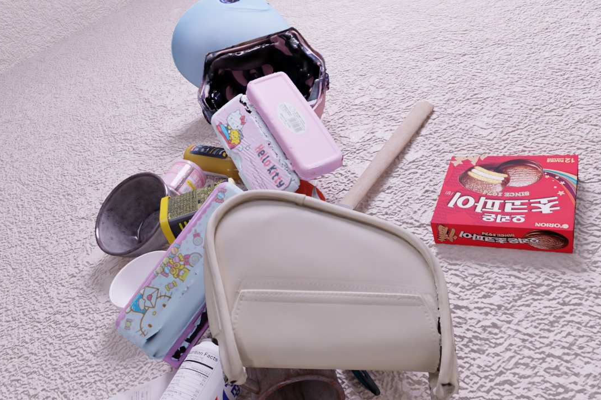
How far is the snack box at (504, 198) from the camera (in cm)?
63.6
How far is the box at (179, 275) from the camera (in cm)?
61.3
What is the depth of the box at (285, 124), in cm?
77.9
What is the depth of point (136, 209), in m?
0.792
